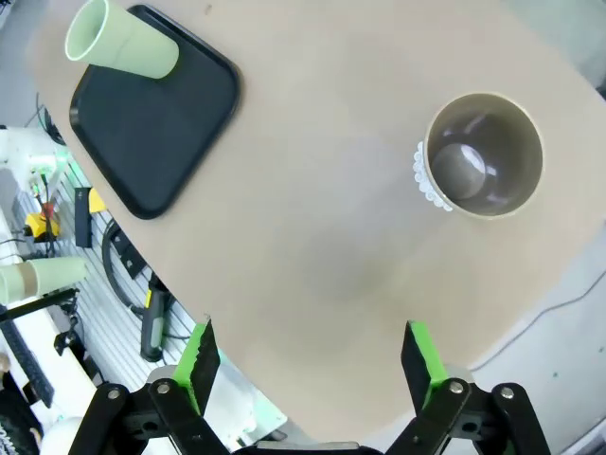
Input: Please estimate how far point (322, 151) lies from point (551, 317). Measure in cm.
Output: Around 97.5 cm.
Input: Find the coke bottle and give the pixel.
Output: Not visible.
Input: Give the pixel coordinates of the tray.
Output: (151, 123)
